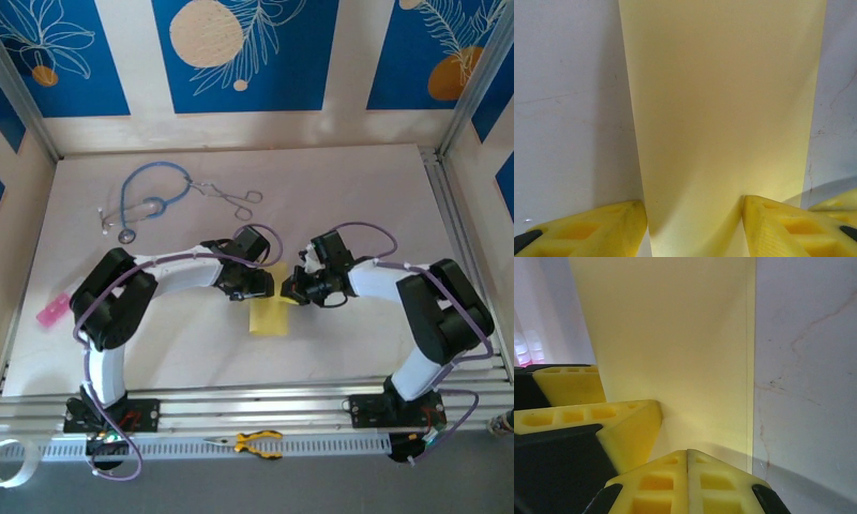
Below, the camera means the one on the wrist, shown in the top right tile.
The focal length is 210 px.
The side-to-side move that centers the gripper on the sheet at (723, 107) is 1.4 cm to the right.
Projected onto the approach axis, the distance from the fingertips to the sheet at (723, 107) comes to 1.6 cm.
